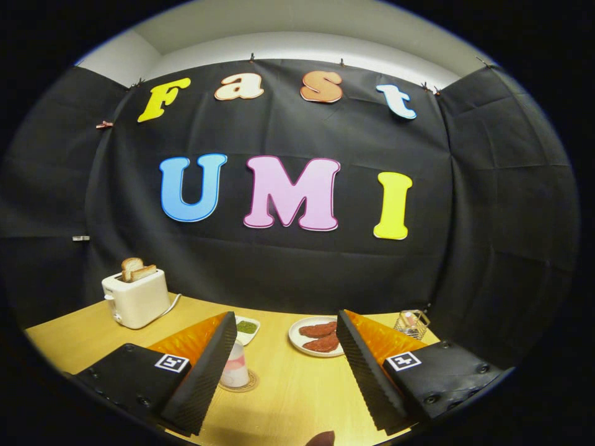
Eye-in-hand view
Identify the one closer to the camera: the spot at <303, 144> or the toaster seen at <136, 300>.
It looks like the toaster seen at <136, 300> is nearer.
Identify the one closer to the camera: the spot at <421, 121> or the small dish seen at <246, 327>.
It looks like the small dish seen at <246, 327> is nearer.
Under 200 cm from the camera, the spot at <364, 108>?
yep
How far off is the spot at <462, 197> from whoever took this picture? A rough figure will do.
Somewhere near 69 cm.
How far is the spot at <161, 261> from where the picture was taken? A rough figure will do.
Depth: 73 cm.
